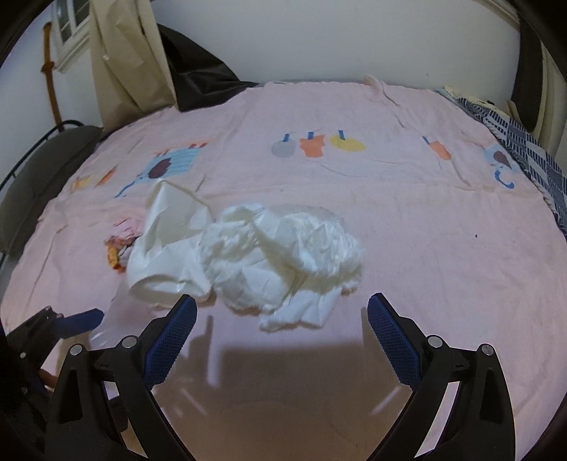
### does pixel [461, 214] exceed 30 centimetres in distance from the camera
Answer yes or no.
no

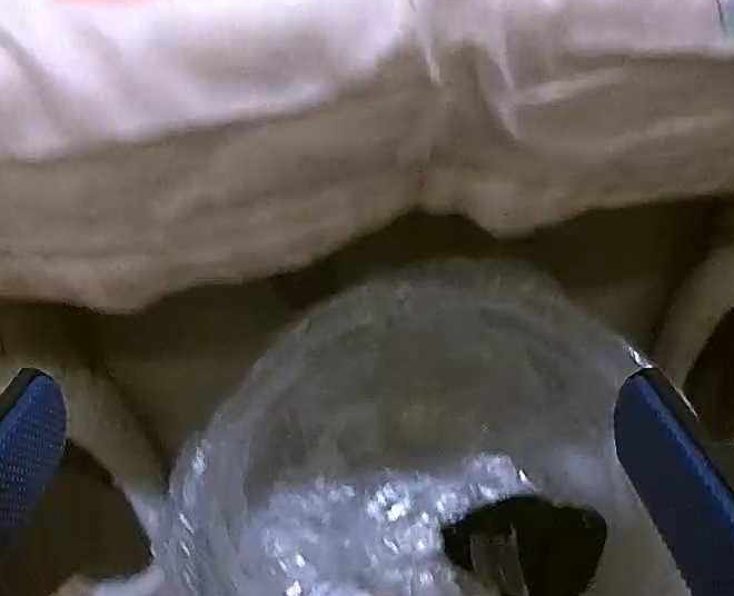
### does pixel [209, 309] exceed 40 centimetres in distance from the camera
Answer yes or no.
yes

